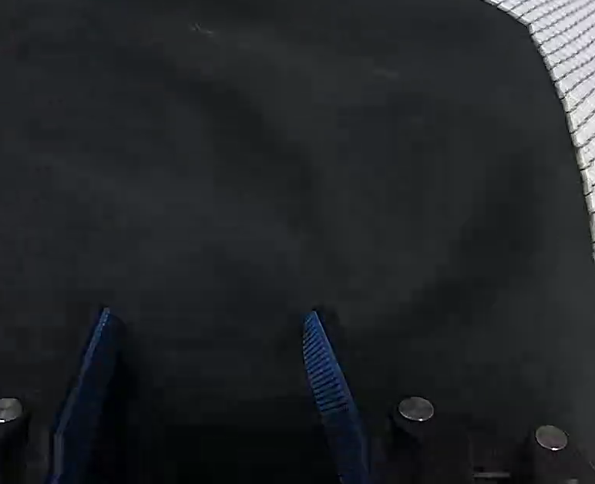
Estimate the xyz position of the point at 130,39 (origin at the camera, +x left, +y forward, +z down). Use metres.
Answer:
(0.071, 0.184, -0.089)

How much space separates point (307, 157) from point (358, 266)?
44mm

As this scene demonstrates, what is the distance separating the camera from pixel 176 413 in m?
0.122

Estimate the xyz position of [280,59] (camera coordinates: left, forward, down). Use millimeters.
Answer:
(5, 183, -74)

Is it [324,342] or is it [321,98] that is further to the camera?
[321,98]

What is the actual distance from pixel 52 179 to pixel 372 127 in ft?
0.393

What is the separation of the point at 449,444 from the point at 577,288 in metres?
0.109

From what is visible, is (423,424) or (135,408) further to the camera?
(135,408)

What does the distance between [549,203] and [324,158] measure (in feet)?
0.296

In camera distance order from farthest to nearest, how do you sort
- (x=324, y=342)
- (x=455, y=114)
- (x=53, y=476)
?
(x=455, y=114), (x=324, y=342), (x=53, y=476)

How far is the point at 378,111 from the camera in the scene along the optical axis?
6.61 inches

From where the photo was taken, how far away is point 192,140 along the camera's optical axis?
6.53 inches

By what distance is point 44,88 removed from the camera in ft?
0.564

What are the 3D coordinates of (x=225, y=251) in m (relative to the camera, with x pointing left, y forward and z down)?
(0.023, 0.149, 0.003)

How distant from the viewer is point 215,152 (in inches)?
6.48

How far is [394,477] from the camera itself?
72 mm

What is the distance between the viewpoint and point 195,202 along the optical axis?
15.5 centimetres

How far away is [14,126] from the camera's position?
164 mm

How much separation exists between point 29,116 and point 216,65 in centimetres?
8.1

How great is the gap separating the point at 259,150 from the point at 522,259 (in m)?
0.103

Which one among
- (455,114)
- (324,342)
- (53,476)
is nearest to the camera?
(53,476)

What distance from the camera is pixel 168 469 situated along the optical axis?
11.5cm

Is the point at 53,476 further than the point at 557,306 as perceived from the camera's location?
No
